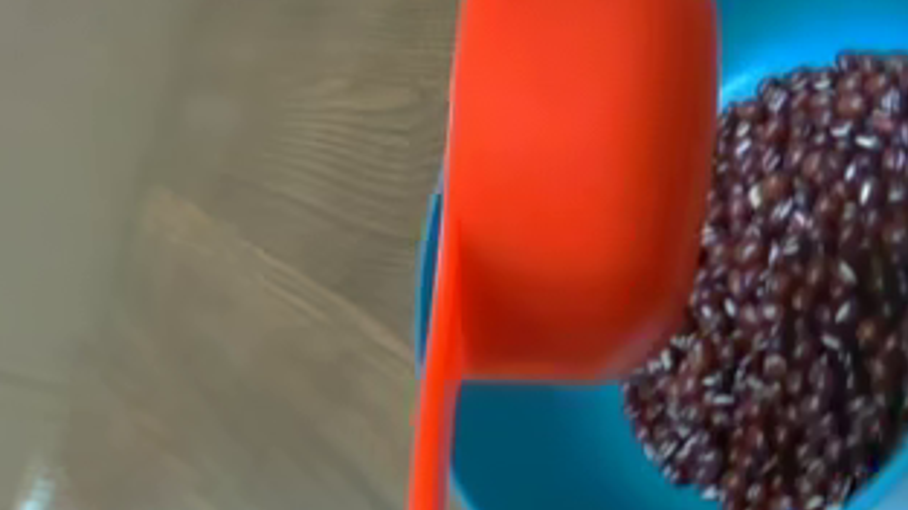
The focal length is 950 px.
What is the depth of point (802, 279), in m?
0.221
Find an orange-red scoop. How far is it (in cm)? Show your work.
Position in the image: (587, 42)
Edge pixels: (440, 255), (688, 281)
Size in the image = √((688 - 440)² + (281 - 255)²) = 249 px
True size ≈ 2.9 cm
Distance = focal length · true size / size in the image = 950 · 2.9 / 249 = 11.1 cm
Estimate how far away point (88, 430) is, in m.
0.858
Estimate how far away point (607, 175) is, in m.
0.101
